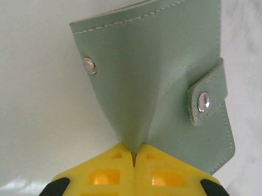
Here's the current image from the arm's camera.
1. Estimate depth: the card holder near [151, 68]. Round it.
The card holder near [151, 68] sits about 0.07 meters away.
2. Estimate depth: the point at [245, 145]. Round it.
The point at [245, 145] sits about 0.18 meters away.
3. Estimate depth: the point at [40, 171]. Round it.
The point at [40, 171] sits about 0.10 meters away.
4. Estimate depth: the point at [52, 99]. Round it.
The point at [52, 99] sits about 0.09 meters away.
5. Estimate depth: the point at [141, 132]. Round it.
The point at [141, 132] sits about 0.08 meters away.
6. Estimate depth: the point at [16, 95]. Round it.
The point at [16, 95] sits about 0.09 meters away.
7. Depth of the point at [24, 66] from the viewer? Round it.
Maybe 0.08 meters.
